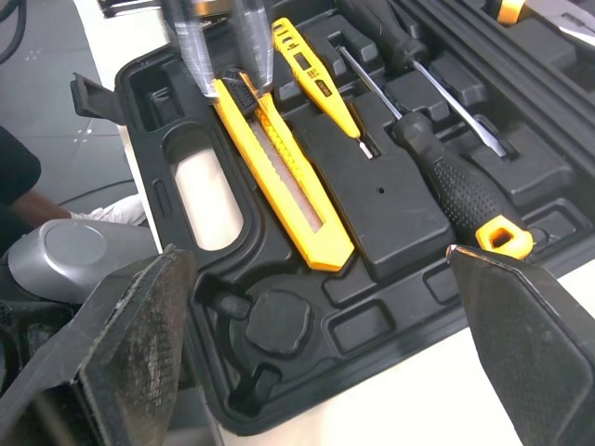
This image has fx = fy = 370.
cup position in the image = not visible
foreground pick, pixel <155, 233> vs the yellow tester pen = pixel <155, 233>
